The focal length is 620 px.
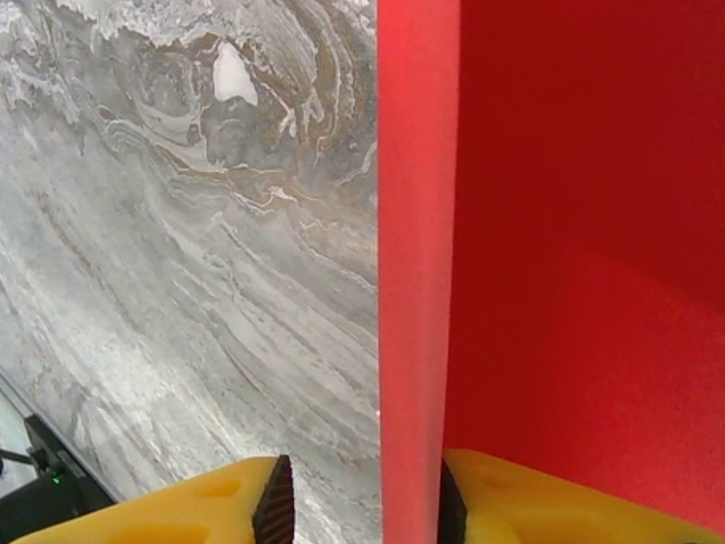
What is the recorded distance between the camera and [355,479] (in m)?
0.210

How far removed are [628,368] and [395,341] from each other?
0.206 feet

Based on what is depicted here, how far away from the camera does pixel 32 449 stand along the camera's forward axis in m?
0.564

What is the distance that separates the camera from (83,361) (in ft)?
1.294

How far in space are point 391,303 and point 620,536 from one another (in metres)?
0.101

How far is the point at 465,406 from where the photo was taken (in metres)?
0.151

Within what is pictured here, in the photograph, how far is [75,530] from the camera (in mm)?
69

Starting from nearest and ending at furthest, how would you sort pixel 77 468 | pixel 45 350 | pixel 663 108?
pixel 663 108 < pixel 45 350 < pixel 77 468

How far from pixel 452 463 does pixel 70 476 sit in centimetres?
49.8

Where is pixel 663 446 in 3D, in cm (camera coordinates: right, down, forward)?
(5.8, 3.4, 12.2)

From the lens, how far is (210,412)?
10.86 inches

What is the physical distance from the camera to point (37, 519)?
1.537 feet

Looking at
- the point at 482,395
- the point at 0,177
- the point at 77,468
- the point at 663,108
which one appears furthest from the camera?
the point at 77,468

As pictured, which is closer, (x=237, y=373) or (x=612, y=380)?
(x=612, y=380)

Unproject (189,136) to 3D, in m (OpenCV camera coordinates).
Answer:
(-0.059, -0.046, 0.209)

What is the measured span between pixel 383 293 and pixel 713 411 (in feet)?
0.263

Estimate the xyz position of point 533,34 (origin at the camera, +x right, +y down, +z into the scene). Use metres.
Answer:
(0.030, -0.042, 0.109)

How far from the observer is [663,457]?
0.403ft

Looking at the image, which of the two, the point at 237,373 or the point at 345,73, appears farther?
the point at 237,373

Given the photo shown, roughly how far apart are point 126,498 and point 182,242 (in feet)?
0.898

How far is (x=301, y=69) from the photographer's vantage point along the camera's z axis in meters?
0.159

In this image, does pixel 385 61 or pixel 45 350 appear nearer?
pixel 385 61

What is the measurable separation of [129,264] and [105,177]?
0.041 m
